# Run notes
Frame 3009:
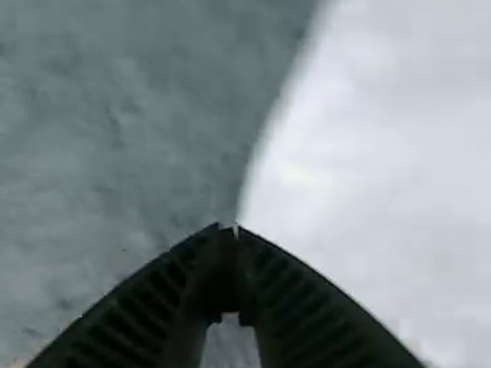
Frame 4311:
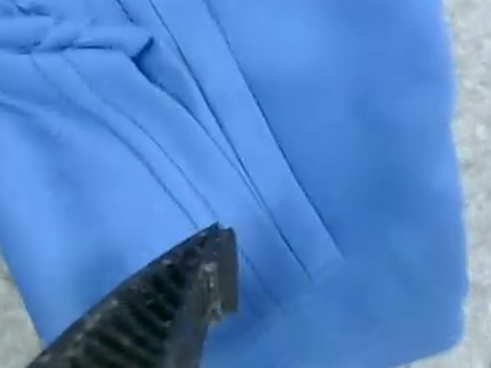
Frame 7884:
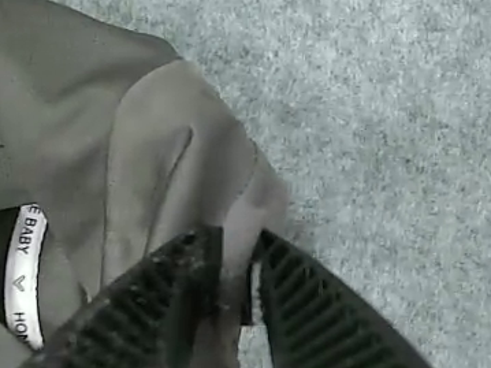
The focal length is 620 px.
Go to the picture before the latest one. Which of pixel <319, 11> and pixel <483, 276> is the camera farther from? Pixel <483, 276>
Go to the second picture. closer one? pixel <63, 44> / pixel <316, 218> Pixel <63, 44>
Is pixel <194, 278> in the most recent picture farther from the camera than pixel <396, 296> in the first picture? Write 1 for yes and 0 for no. 0
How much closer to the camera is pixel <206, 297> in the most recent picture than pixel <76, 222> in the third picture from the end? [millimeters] 106 mm
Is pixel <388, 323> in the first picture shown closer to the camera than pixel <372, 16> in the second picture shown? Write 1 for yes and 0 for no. 0
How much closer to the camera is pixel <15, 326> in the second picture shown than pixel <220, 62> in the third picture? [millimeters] 36 mm
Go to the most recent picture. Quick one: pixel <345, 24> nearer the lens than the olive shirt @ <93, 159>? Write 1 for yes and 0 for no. 0
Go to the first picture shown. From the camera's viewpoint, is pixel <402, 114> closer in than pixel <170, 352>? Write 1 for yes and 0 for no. 0
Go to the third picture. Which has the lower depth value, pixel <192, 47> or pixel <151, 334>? Pixel <151, 334>
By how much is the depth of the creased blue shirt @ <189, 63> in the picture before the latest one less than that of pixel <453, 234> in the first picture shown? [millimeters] 65 mm
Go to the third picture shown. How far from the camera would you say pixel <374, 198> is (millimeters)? About 237 mm
